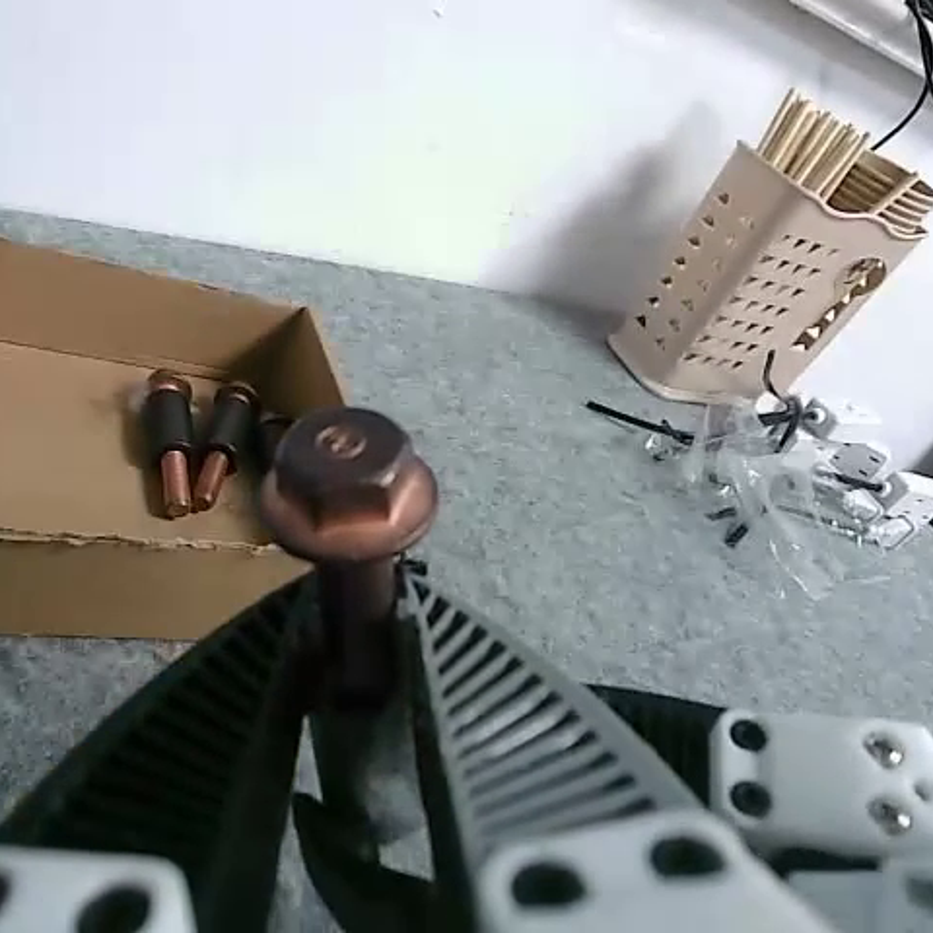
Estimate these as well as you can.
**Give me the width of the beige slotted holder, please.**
It's about 126 millimetres across.

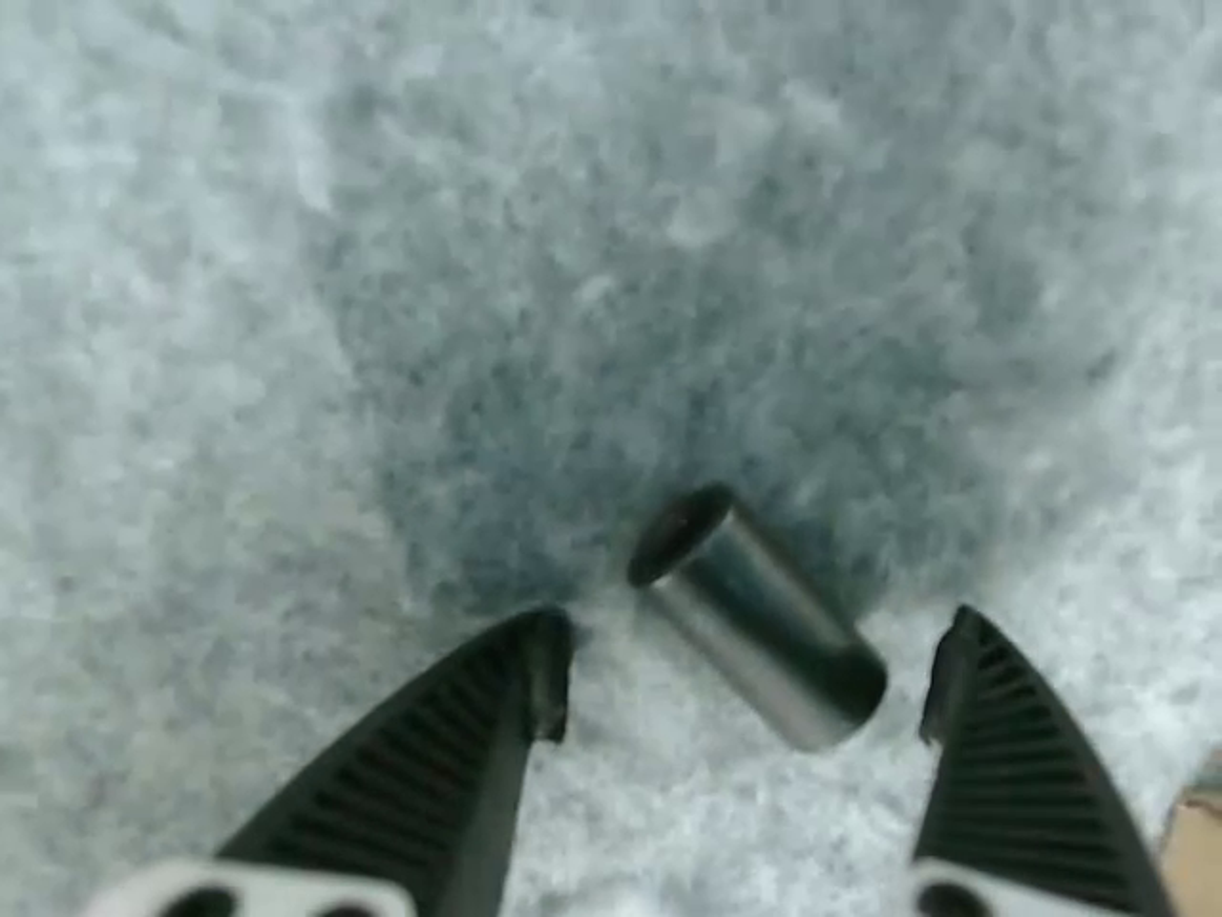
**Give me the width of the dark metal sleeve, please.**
It's about 17 millimetres across.

